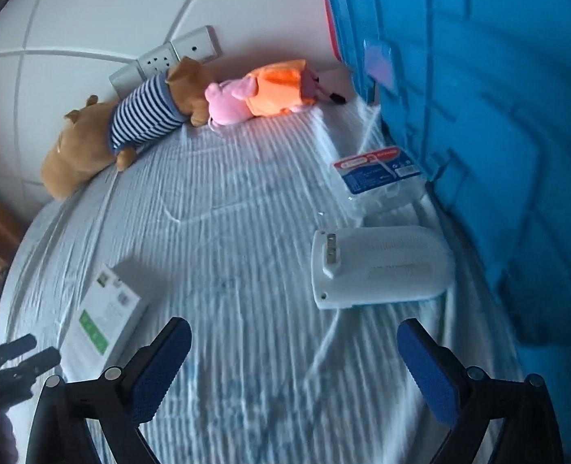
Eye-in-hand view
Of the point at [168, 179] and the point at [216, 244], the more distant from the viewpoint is the point at [168, 179].
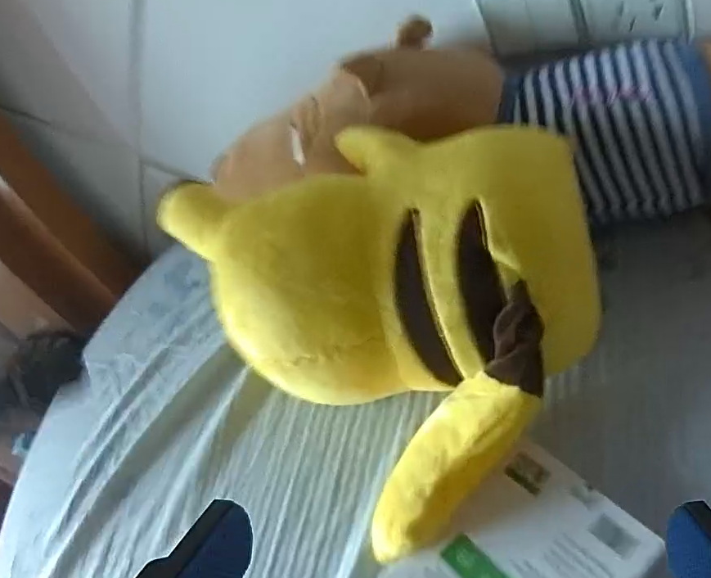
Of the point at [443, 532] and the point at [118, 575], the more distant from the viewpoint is the point at [118, 575].
